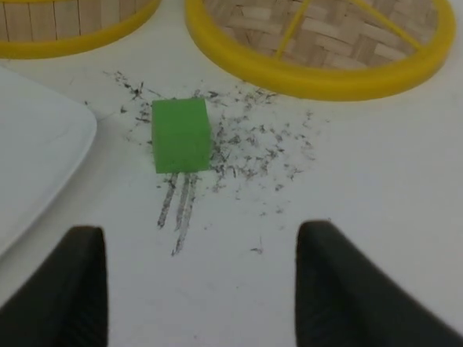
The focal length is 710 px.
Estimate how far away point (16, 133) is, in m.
0.477
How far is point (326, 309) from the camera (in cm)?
9.8
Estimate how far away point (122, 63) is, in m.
0.550
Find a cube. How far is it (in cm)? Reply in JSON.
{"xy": [182, 129], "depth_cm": 44.4}
